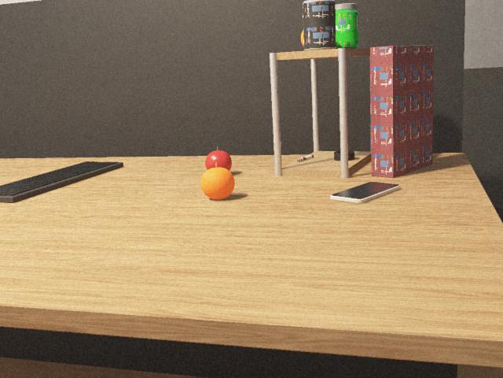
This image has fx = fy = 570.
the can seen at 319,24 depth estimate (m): 1.3
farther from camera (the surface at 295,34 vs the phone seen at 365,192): surface at 295,34
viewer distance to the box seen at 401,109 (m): 1.2
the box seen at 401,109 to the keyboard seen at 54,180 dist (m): 0.8
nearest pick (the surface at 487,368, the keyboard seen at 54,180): keyboard seen at 54,180
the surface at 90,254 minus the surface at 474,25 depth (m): -3.5
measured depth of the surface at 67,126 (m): 2.1
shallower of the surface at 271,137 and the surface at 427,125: surface at 427,125
